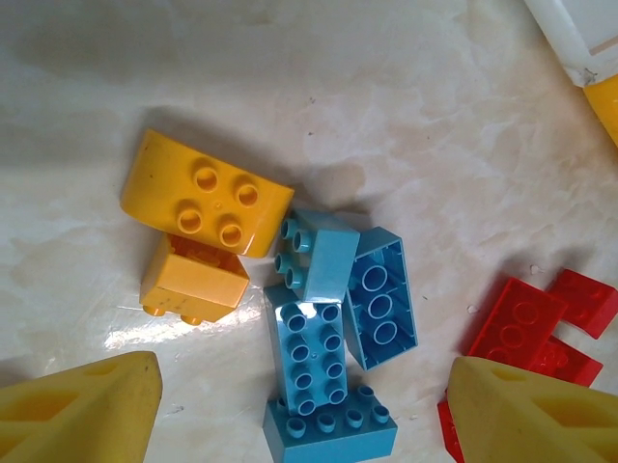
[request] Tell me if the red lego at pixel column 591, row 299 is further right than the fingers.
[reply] Yes
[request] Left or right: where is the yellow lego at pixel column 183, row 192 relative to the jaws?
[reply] Left
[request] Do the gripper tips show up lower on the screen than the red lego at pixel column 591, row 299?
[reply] Yes
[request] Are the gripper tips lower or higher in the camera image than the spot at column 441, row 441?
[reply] Higher
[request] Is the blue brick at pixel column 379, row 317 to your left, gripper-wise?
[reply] No
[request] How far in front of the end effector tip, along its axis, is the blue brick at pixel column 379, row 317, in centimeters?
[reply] 7.7 cm
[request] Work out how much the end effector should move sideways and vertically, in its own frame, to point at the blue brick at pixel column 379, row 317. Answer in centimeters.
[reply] 3.5 cm to the right, then 4.3 cm down
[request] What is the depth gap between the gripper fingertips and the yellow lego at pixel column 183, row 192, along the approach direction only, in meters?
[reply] 0.059 m
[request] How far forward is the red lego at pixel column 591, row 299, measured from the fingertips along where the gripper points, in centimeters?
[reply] 12.5 cm
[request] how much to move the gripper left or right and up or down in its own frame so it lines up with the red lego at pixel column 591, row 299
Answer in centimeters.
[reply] 17.8 cm to the right, then 6.7 cm down
